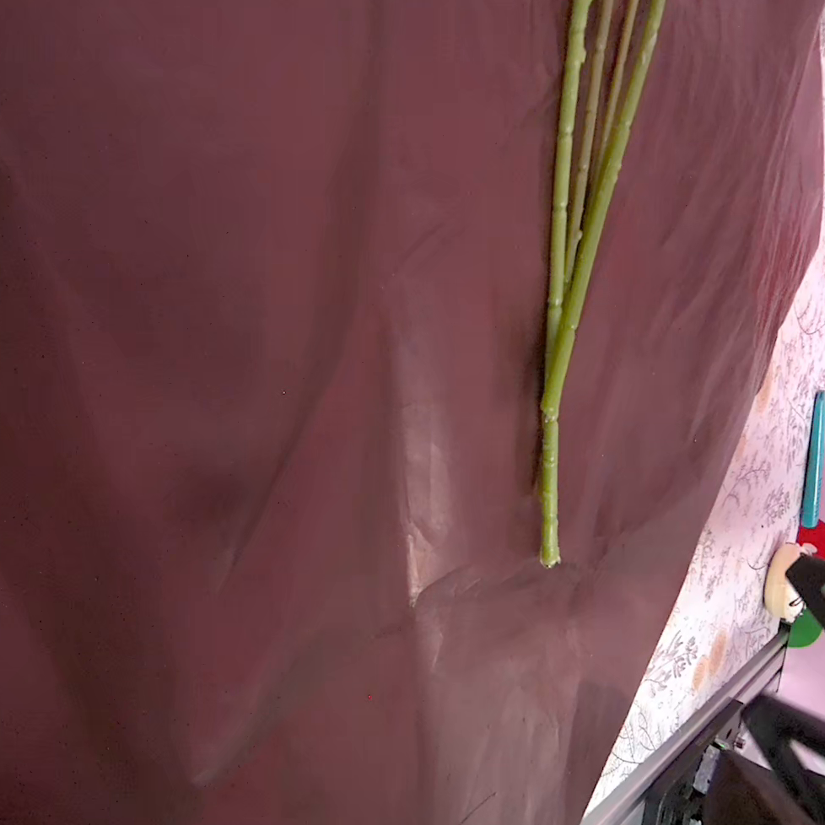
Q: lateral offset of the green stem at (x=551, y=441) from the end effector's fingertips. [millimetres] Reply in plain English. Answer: In the left-right direction, the green stem at (x=551, y=441) is displaced from the claw by 34 mm to the right.
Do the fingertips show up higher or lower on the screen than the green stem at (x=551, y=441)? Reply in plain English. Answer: The fingertips are lower in the frame.
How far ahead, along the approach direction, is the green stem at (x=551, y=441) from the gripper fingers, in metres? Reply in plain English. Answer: The remaining forward travel before the fingers are even with the green stem at (x=551, y=441) is 0.127 m.
